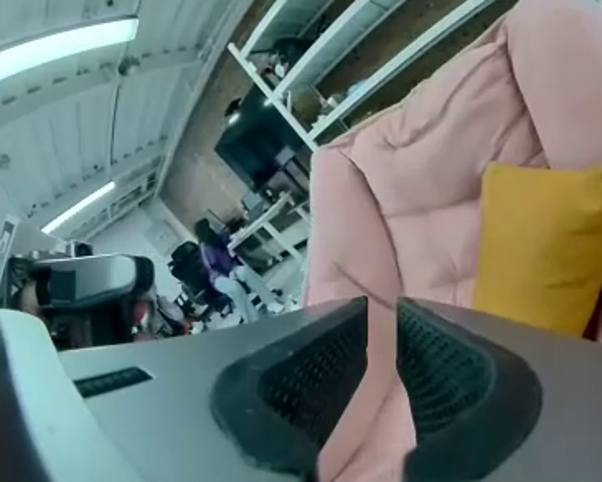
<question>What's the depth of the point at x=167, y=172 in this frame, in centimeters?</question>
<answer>Approx. 465.8 centimeters.</answer>
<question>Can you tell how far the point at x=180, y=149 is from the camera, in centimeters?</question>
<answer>Approx. 397.0 centimeters.</answer>
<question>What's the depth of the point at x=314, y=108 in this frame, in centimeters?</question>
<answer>Approx. 207.5 centimeters.</answer>
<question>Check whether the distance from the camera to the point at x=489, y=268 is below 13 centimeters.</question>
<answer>Nope.</answer>
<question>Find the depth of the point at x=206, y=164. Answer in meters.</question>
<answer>Approx. 3.803 meters.</answer>
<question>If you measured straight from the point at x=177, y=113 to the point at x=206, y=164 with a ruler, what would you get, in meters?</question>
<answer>Approx. 0.872 meters.</answer>
